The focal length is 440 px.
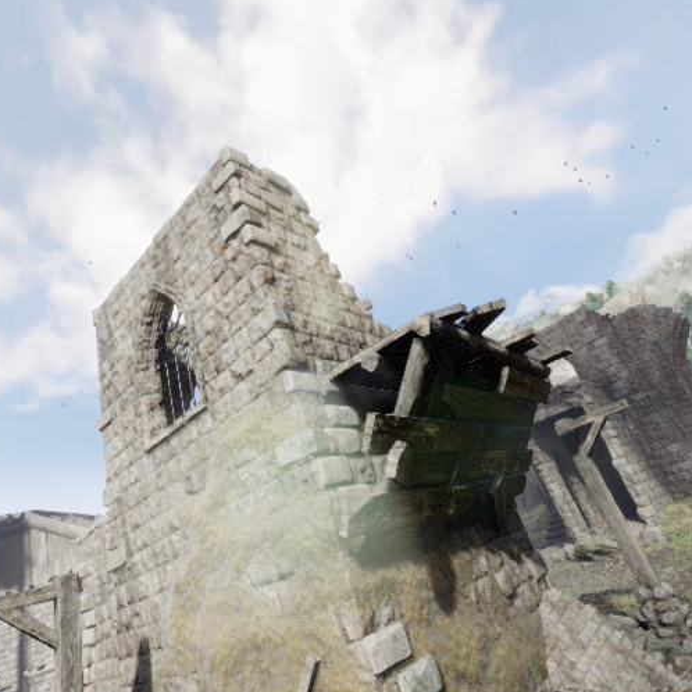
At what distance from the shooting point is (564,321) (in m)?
27.1

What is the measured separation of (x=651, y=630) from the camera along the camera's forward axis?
902cm

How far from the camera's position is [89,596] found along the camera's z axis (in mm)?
11499

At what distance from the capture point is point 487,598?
23.7 feet

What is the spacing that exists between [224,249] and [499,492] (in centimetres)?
656

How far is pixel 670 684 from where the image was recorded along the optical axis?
7.41 m

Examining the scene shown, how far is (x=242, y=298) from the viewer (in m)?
7.34

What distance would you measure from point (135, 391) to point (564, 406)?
1971cm

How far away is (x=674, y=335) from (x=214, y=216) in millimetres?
24749

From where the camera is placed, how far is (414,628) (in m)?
5.60

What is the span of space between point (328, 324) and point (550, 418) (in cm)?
1798

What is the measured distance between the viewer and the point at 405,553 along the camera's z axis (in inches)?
245

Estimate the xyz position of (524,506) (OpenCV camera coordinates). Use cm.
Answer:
(2206, 2006, 5706)

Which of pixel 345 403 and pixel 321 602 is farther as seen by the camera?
pixel 345 403

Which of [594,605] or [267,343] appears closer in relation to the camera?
[267,343]

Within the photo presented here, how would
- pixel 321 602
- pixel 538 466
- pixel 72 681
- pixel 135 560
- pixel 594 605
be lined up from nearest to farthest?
pixel 321 602 → pixel 72 681 → pixel 135 560 → pixel 594 605 → pixel 538 466

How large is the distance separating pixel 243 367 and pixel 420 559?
152 inches

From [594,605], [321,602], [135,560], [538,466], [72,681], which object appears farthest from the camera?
[538,466]

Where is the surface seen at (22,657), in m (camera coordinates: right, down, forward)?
(-12.37, 11.92, 16.10)

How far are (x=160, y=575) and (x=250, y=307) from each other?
16.3 ft

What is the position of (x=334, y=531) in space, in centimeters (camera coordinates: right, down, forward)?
(-16, 228, 545)

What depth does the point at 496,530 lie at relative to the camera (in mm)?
8574

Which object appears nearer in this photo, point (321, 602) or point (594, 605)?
point (321, 602)
